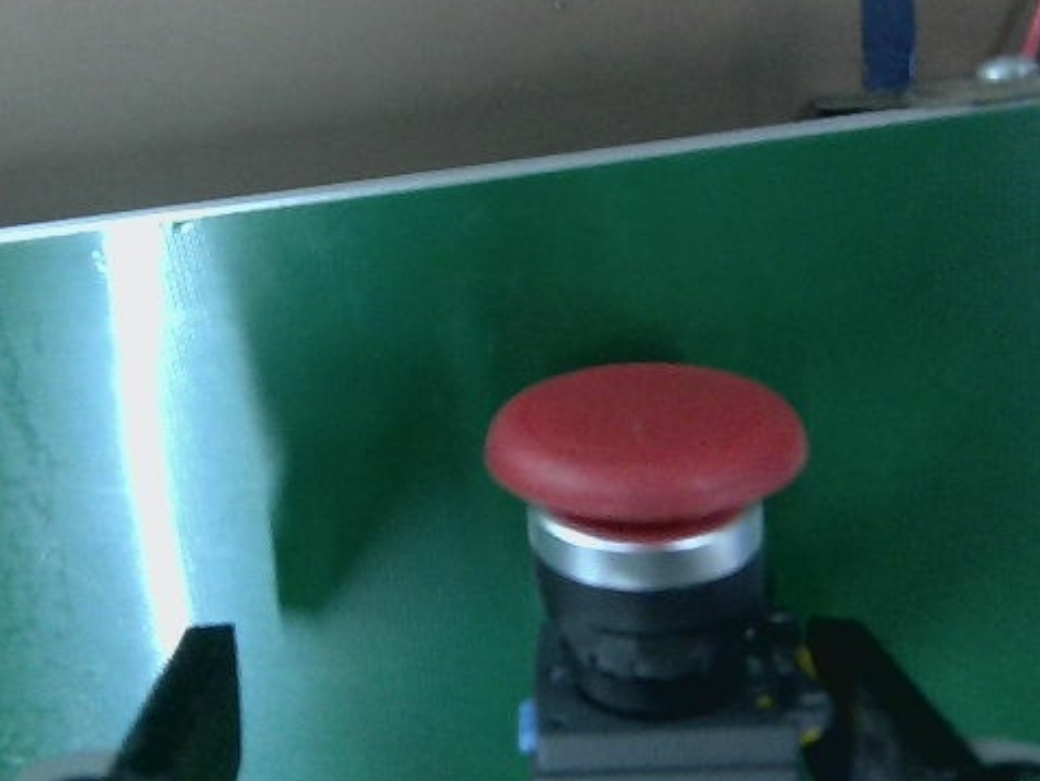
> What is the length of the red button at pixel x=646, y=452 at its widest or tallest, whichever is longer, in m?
0.041m
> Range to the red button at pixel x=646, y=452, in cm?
12.6cm
